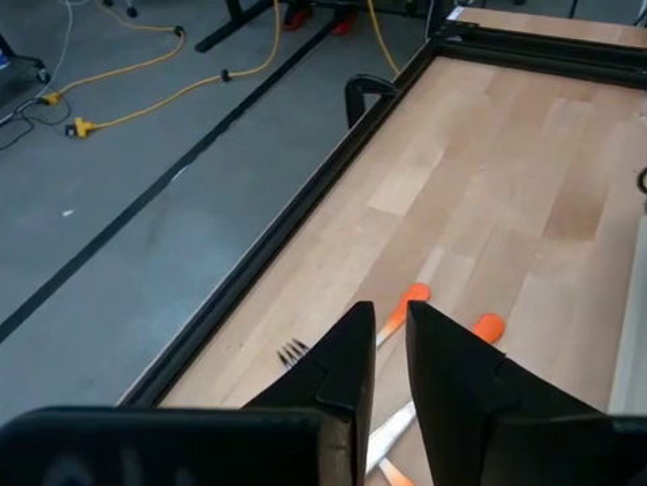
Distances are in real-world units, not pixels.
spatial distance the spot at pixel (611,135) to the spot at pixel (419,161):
24 cm
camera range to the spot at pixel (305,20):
294 cm
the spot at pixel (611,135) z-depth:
53 cm
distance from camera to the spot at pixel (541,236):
45 cm
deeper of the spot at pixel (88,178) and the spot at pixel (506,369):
the spot at pixel (88,178)
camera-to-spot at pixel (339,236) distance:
49 cm
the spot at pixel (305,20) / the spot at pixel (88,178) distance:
175 cm
